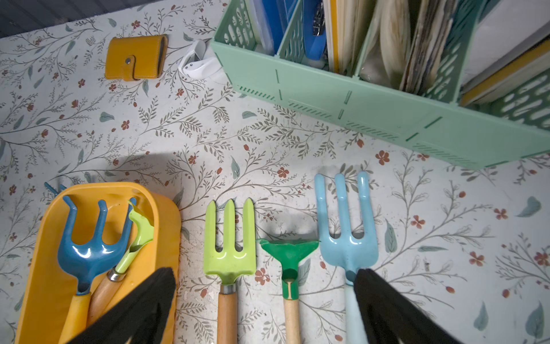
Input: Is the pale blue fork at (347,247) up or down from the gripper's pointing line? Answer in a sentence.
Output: Go down.
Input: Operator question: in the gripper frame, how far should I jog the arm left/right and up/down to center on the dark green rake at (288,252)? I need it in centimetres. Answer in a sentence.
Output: You'd move 2.5 cm right and 10.6 cm down.
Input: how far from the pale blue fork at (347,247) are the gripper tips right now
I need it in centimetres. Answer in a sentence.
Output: The gap is 16.9 cm.
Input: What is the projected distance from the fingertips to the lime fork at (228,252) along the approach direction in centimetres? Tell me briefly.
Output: Approximately 11.8 cm.
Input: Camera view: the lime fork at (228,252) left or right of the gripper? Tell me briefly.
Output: From what I can see, left.
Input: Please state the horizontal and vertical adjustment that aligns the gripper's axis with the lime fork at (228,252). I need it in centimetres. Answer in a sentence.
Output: Shift 5.2 cm left and 11.8 cm down.
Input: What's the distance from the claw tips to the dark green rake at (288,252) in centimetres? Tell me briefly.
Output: 15.4 cm, roughly.
